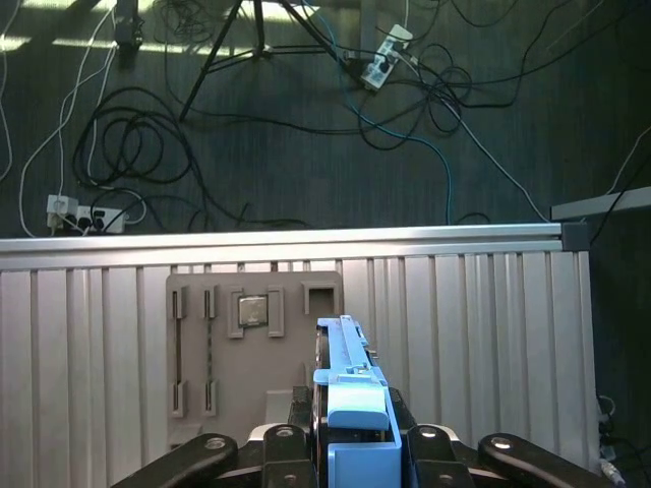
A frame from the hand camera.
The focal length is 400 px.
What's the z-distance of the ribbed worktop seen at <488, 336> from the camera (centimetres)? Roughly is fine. 52 centimetres
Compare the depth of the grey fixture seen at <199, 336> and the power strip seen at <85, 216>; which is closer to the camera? the grey fixture
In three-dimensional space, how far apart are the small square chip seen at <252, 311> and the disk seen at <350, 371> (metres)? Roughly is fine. 0.35 metres
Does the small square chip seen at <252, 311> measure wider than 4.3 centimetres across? no
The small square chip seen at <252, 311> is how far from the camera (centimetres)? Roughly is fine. 47 centimetres
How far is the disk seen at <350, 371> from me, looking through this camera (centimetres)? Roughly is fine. 13 centimetres
